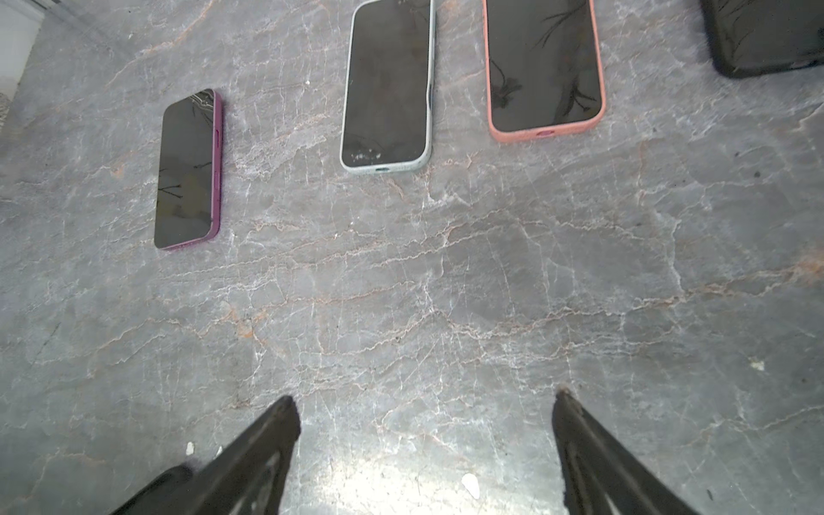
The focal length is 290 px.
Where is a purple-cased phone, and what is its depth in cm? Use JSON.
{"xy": [184, 224], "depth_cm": 26.9}
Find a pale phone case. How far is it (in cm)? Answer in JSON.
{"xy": [410, 165], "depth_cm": 21.8}
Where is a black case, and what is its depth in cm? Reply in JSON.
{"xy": [765, 34], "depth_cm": 17.2}
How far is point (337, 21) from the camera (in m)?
0.280
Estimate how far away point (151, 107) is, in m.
0.330
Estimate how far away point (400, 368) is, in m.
0.198
